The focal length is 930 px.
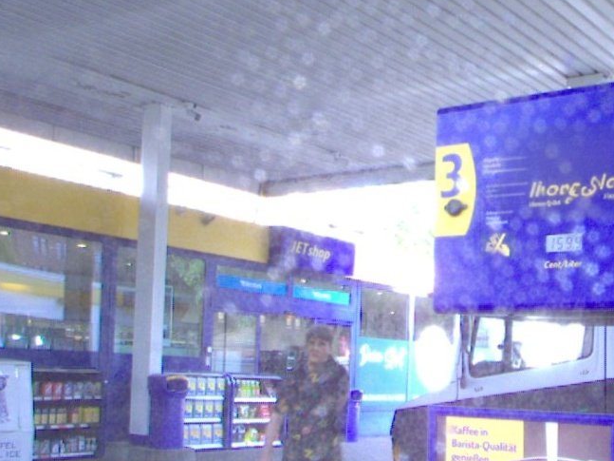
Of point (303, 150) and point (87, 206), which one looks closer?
point (87, 206)

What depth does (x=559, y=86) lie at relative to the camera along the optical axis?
4.60ft

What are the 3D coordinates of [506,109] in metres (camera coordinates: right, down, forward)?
(0.30, -0.17, 1.41)

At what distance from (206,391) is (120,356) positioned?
135 cm

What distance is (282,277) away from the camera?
1760 cm

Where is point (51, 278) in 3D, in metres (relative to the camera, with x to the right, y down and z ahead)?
(-4.82, 0.92, 18.54)

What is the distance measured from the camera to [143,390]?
12632 millimetres

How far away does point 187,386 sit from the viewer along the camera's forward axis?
1258 cm

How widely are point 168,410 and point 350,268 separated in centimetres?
556

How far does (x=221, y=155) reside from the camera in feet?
52.6

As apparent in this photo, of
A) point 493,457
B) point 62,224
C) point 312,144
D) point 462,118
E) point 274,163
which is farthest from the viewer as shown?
point 274,163

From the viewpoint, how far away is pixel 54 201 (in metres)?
12.6

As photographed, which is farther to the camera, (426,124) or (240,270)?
(240,270)

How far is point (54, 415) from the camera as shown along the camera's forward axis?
39.0ft

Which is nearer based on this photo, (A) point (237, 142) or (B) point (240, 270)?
(A) point (237, 142)

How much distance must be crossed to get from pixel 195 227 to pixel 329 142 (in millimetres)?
2397

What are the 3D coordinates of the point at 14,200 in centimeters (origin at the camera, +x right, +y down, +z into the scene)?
(-357, -32, 1218)

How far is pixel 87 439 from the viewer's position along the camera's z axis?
1222cm

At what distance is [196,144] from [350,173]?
9.47 feet

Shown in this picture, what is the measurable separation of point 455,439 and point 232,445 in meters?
8.51

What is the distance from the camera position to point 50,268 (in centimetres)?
1806

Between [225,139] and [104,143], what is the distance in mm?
1972

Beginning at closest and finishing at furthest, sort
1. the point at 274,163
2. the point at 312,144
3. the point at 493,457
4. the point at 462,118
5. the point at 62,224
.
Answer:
the point at 462,118
the point at 493,457
the point at 62,224
the point at 312,144
the point at 274,163
